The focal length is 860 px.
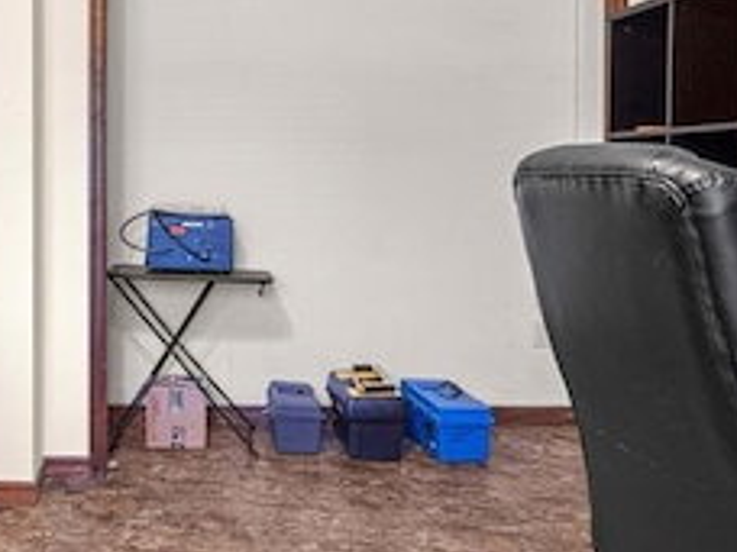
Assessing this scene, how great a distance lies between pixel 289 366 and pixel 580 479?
4.18 ft

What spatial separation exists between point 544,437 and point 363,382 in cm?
87

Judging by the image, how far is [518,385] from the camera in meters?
4.37

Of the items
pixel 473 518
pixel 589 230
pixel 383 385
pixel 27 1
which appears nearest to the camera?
pixel 589 230

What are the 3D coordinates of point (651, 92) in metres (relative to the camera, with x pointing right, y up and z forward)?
(0.93, 0.66, 3.24)

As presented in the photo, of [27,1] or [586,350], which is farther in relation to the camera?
[27,1]

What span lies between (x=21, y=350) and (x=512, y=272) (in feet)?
7.71

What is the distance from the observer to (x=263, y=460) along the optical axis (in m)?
3.61

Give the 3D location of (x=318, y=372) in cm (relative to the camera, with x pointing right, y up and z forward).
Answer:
(-28, -44, 420)

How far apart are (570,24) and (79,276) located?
256 cm

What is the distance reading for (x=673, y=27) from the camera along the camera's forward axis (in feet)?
9.29

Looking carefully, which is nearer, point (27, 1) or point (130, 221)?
point (27, 1)

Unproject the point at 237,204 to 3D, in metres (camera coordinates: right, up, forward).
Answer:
(-0.63, 0.34, 4.01)

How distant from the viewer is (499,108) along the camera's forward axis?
4203 mm

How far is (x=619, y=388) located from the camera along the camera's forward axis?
1349 mm

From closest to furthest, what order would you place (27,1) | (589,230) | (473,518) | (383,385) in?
(589,230), (27,1), (473,518), (383,385)

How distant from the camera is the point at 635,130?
3.17 m

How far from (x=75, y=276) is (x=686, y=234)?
2.48 m

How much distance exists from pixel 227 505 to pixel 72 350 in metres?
0.79

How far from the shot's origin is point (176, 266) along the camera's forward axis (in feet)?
11.8

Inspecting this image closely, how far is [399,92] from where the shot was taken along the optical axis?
4.11 meters

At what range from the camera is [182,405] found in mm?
3651

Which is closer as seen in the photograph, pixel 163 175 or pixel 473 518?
pixel 473 518
